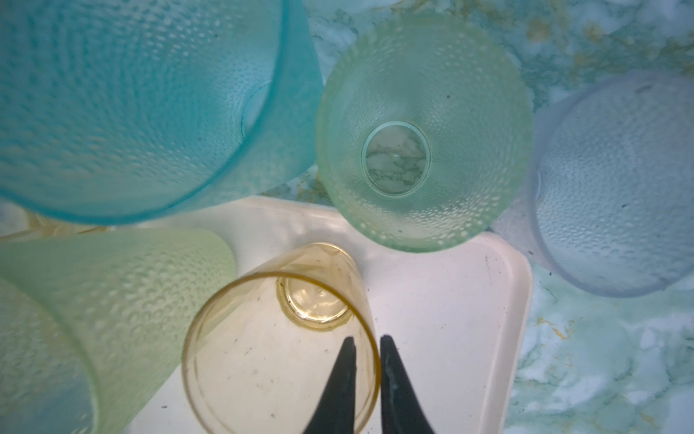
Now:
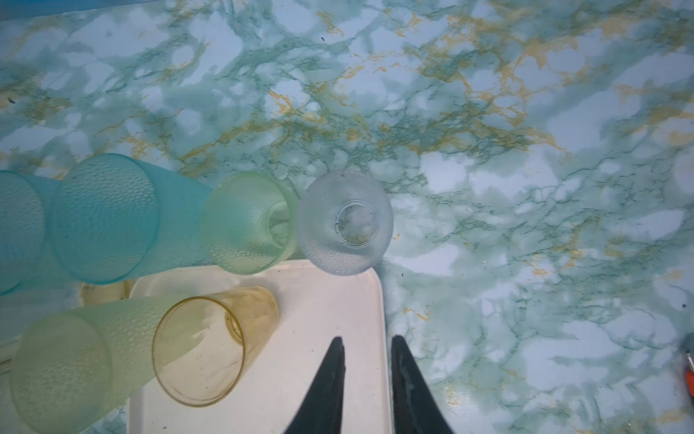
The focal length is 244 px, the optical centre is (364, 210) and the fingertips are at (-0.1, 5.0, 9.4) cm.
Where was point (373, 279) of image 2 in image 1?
[516, 272]
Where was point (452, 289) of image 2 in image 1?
[611, 306]
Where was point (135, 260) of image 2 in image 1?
[193, 175]
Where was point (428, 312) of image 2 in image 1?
[569, 329]
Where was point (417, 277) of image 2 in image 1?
[569, 281]
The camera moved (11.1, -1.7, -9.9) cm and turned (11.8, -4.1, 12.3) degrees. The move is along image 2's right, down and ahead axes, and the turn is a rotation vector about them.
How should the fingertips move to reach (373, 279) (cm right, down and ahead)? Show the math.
Match in image 1: (516, 272)
Lens distortion: small
With the camera's turn undone = (516, 272) rotated by (-11.8, 4.1, -12.3) degrees = (569, 293)
Shift in x = 569 − 373 = 196 px
Pixels from centre = 569 − 364 = 205 px
Depth = (focal length × move right − pixels from centre × move ahead) ÷ shift = (244 × 11.1 − 205 × (-9.9)) ÷ 196 = (2708.4 − (-2029.5)) ÷ 196 = 4737.9 ÷ 196 = 24.2 cm
Right of the camera ≈ 0.9 cm
Down from the camera ≈ 6.4 cm
Offset = (right, down, depth) − fingertips = (0.9, 6.4, 24.2) − (-0.1, 5.0, 9.4) = (1.0, 1.4, 14.8) cm
If I closed now, would that point be between the fingertips? no
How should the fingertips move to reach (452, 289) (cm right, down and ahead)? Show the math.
Match in image 1: (611, 306)
Lens distortion: small
With the camera's turn undone = (611, 306) rotated by (-11.8, 4.1, -12.3) degrees = (699, 311)
Shift in x = 699 − 452 = 247 px
Pixels from centre = 699 − 364 = 335 px
Depth = (focal length × move right − pixels from centre × move ahead) ÷ shift = (244 × 11.1 − 335 × (-9.9)) ÷ 247 = (2708.4 − (-3316.5)) ÷ 247 = 6024.9 ÷ 247 = 24.4 cm
Right of the camera ≈ 8.7 cm
Down from the camera ≈ 7.4 cm
Offset = (right, down, depth) − fingertips = (8.7, 7.4, 24.4) − (-0.1, 5.0, 9.4) = (8.8, 2.4, 15.0) cm
If I closed now, would that point be between the fingertips? no
